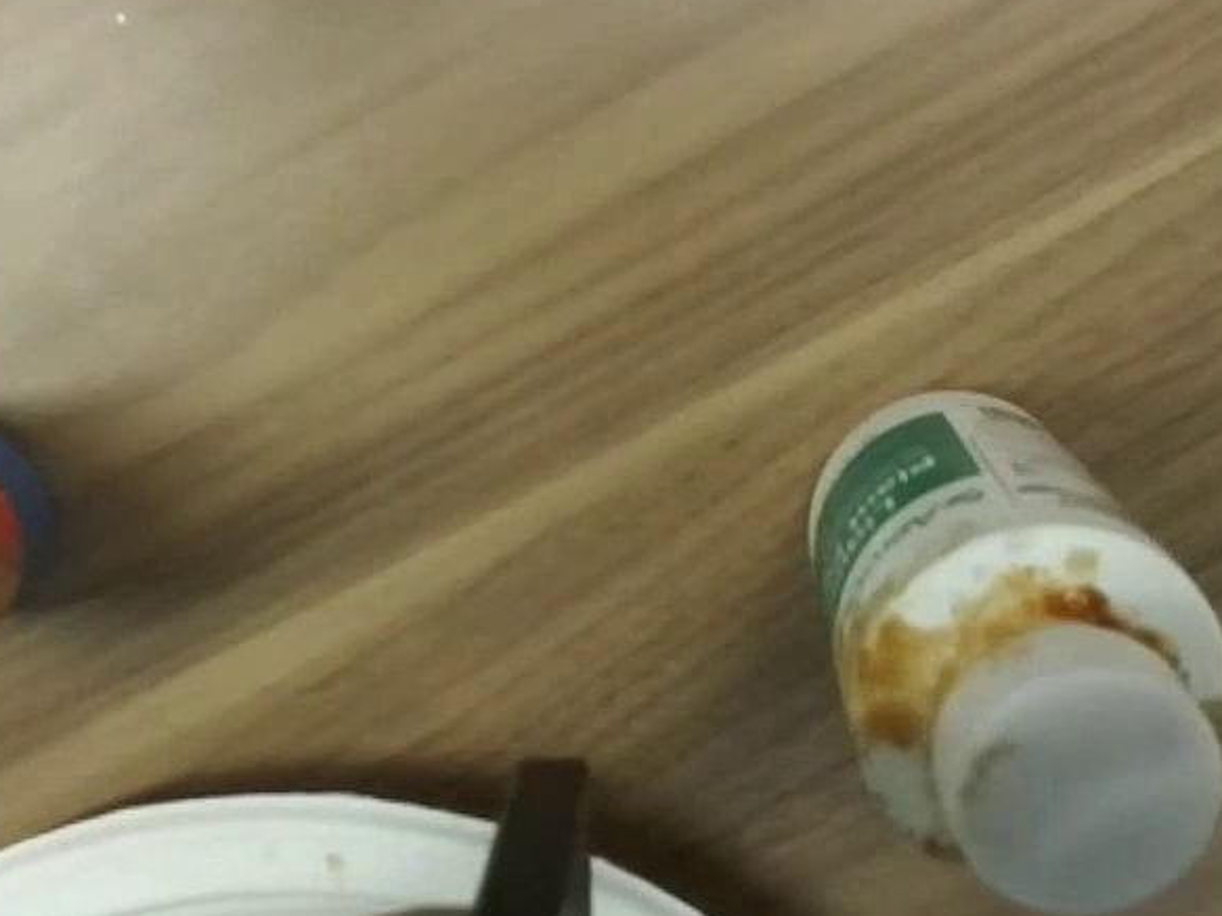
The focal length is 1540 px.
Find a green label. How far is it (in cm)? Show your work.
Location: (893, 491)
Edge pixels: (816, 566), (953, 427)
Size in the image = sqrt((953 - 816)^2 + (566 - 427)^2) = 195 px
True size: about 2.6 cm
Depth = focal length * true size / size in the image = 1540 * 2.6 / 195 = 20.5 cm
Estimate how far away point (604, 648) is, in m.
0.245
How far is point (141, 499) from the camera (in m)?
0.237
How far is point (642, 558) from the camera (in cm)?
24.0
